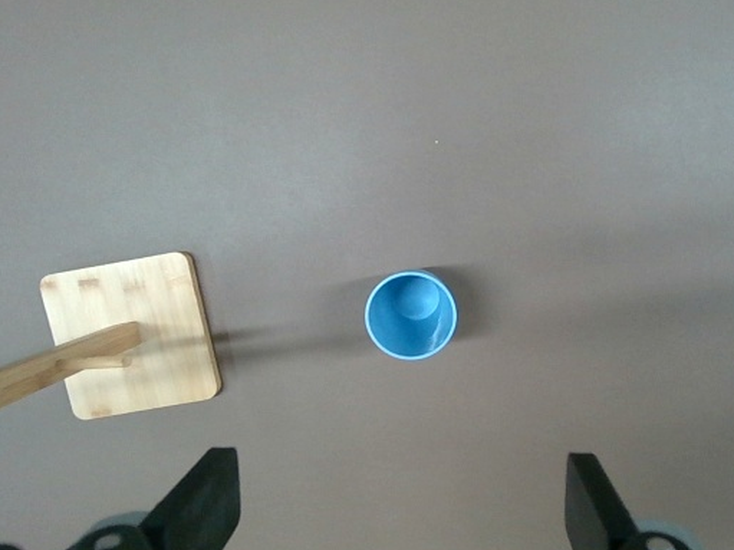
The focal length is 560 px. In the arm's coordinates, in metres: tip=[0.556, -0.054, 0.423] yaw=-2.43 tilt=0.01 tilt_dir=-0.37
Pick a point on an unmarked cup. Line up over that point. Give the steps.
Unmarked cup: pixel (410, 316)
Where the gripper would land: (431, 302)
Error right in the picture ≈ -0.023 m
Error up in the picture ≈ -0.014 m
Picture right, in the arm's axes = (cos(yaw), sin(yaw)) = (cos(-2.43), sin(-2.43)) = (-0.757, -0.653)
Picture up, in the arm's axes = (-sin(yaw), cos(yaw)) = (0.653, -0.757)
Move = error right × picture right + error up × picture up = -0.023 × (-0.757, -0.653) + (-0.014) × (0.653, -0.757) = (0.008, 0.026) m
Target = tip + move = (0.556, -0.054) + (0.008, 0.026) = (0.564, -0.028) m
Length of the move = √(0.008² + 0.026²) = 0.027 m
Lined up before the move (within 0.02 m)? 0.027 ≥ 0.02, so no
